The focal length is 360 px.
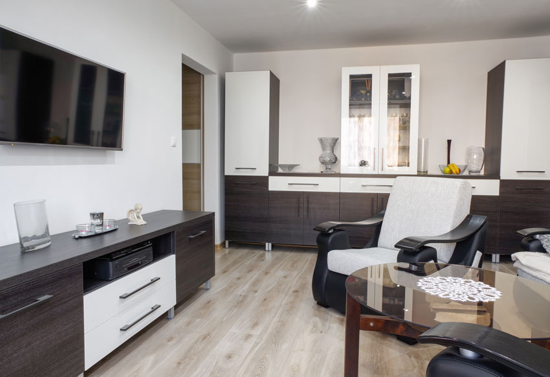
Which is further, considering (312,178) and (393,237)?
(312,178)

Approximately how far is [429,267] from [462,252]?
0.50 meters

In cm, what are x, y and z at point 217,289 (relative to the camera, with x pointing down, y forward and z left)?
(82, 286, 46)

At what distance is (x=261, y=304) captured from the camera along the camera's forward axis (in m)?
2.57

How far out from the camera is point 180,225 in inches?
92.5

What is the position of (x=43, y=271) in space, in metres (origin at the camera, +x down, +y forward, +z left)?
(0.31, 1.34, 0.87)

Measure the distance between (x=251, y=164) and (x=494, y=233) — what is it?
2728 millimetres

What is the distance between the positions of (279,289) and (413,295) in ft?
5.27

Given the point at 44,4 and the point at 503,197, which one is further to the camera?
the point at 503,197

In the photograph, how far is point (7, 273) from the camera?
1.24m

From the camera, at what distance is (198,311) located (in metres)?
2.43

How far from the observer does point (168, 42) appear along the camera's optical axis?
3.13 m

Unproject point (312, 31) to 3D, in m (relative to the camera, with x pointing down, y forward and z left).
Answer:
(-1.73, 3.92, -0.41)

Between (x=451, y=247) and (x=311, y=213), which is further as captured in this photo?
(x=311, y=213)

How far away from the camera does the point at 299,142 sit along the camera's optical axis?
15.3ft

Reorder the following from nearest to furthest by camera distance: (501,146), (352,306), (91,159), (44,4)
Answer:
(352,306) < (44,4) < (91,159) < (501,146)

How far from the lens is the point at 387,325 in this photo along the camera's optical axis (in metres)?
1.59

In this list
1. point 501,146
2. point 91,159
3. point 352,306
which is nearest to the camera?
point 352,306

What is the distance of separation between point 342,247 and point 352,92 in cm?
222

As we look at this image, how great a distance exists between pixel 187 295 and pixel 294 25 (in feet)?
9.49

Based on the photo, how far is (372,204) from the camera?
13.0 feet

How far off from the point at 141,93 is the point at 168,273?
1.43 m

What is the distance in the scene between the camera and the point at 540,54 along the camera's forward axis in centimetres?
402
